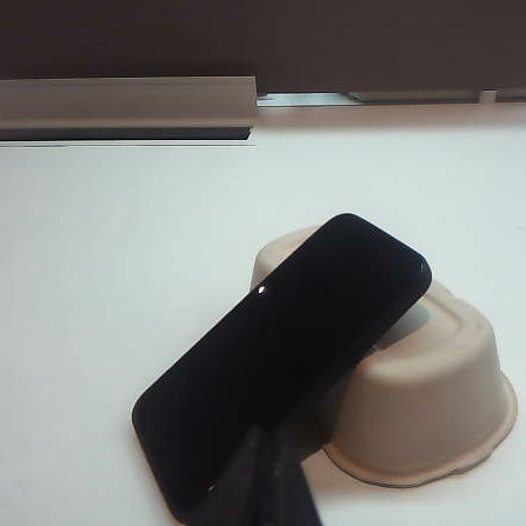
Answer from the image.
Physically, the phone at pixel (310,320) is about 15.8 cm in length.
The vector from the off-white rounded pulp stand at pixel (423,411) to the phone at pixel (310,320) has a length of 6.8 cm.
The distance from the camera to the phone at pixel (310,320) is 26.5 cm.
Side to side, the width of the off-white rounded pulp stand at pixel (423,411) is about 9.7 cm.
